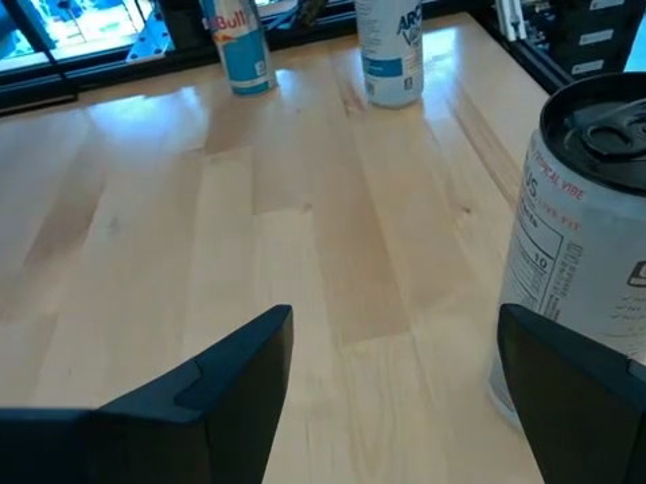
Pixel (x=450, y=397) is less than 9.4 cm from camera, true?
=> nope
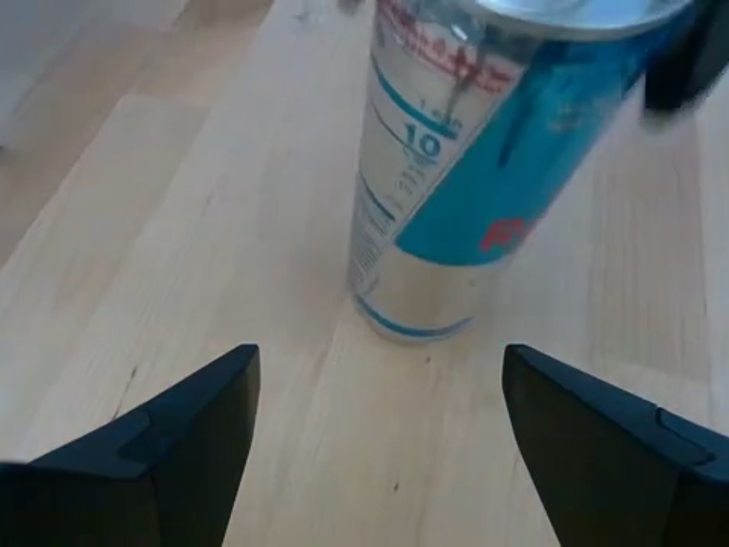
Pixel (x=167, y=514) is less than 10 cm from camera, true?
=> yep
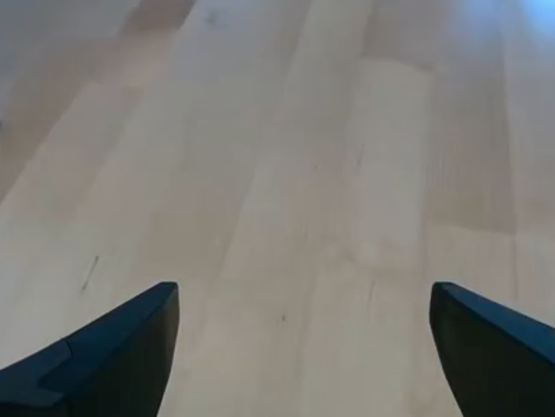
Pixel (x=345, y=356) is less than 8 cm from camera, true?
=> nope
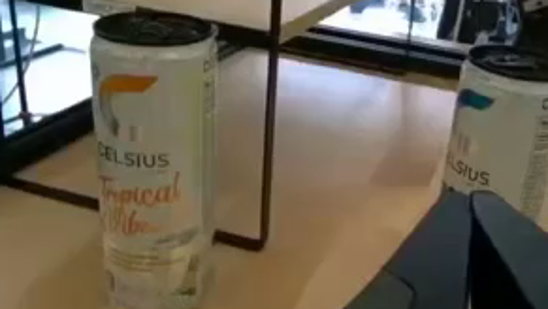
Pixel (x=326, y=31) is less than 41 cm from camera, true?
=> nope
